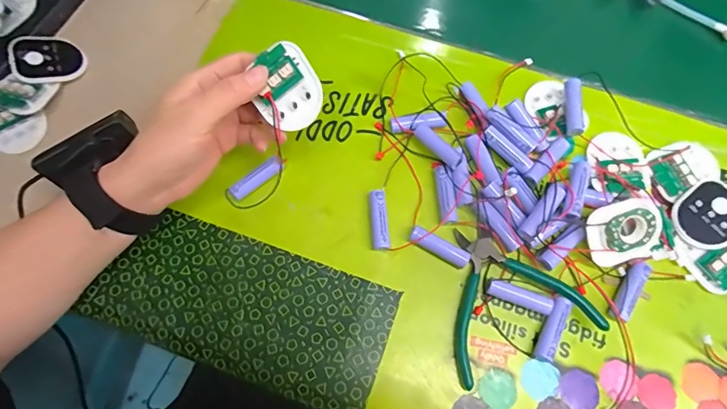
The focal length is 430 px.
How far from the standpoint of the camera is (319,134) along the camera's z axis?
39.5cm

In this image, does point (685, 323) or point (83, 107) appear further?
point (83, 107)

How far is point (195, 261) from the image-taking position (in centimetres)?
35.8

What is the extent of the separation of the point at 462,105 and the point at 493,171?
7.9cm

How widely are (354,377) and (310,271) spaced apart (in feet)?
0.291

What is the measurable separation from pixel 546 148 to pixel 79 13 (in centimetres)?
47.5

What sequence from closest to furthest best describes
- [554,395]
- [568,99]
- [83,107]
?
[554,395], [568,99], [83,107]

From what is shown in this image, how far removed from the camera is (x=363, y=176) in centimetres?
38.1

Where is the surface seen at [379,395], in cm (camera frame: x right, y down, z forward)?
(1.2, 14.2, 32.2)

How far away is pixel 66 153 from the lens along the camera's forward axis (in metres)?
0.311

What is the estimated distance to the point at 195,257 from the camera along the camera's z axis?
36.0 cm

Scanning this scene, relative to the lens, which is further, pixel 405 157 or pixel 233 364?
pixel 405 157

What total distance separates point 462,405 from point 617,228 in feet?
0.586

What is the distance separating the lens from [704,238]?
349mm

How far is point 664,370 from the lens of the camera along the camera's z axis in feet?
1.073

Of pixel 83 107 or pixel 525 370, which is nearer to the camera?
pixel 525 370

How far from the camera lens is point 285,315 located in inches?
13.47

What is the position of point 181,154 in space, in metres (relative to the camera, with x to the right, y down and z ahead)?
(-0.119, -0.033, 0.284)

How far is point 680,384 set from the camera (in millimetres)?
326

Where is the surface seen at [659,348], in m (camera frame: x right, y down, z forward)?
(0.226, 0.110, 0.332)

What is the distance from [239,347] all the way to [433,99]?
10.57 inches

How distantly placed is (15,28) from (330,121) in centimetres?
31.2

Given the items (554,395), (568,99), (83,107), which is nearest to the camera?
(554,395)
